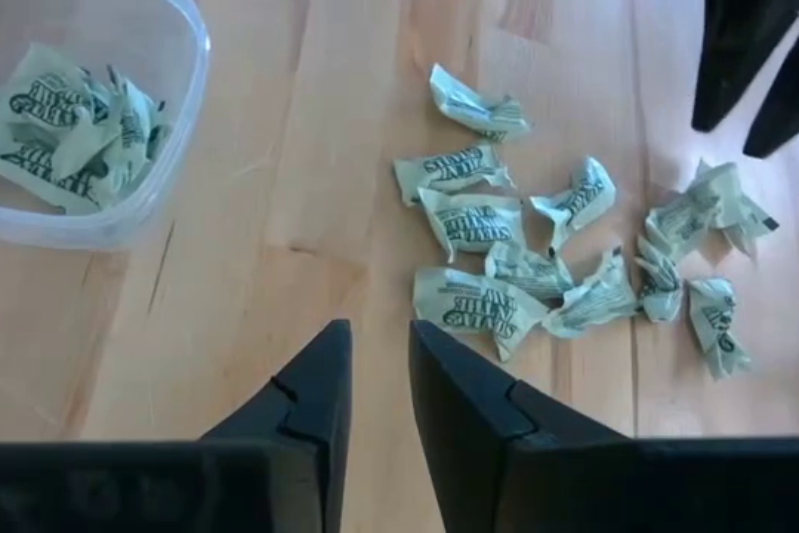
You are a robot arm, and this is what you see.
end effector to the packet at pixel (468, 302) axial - 8 cm
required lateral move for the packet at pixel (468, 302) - Right
